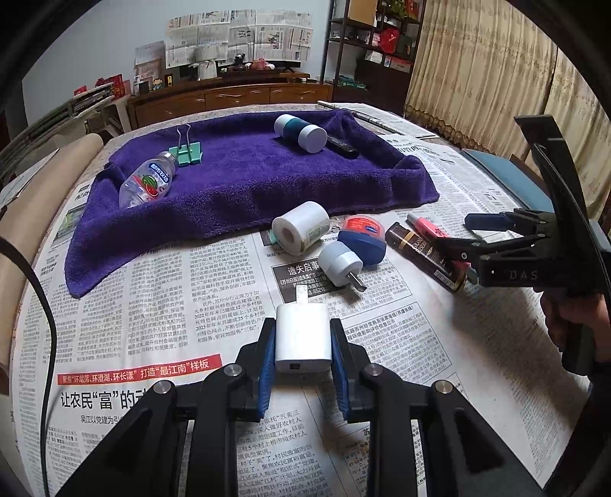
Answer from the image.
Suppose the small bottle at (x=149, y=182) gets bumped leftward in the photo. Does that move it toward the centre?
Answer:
no
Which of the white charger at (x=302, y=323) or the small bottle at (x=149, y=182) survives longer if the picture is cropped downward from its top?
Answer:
the white charger
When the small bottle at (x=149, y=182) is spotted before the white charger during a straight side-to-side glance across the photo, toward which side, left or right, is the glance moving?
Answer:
right
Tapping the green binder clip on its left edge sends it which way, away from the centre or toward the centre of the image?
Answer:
toward the centre
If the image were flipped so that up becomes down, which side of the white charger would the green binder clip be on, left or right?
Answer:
left
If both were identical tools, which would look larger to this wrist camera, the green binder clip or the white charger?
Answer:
the white charger
